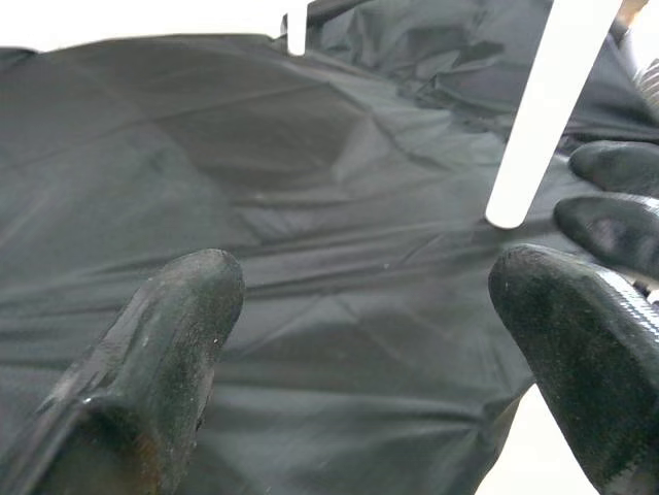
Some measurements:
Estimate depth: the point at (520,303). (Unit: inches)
approximately 3.5 inches
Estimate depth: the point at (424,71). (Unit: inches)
approximately 20.2 inches
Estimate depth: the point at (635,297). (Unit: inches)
approximately 2.7 inches
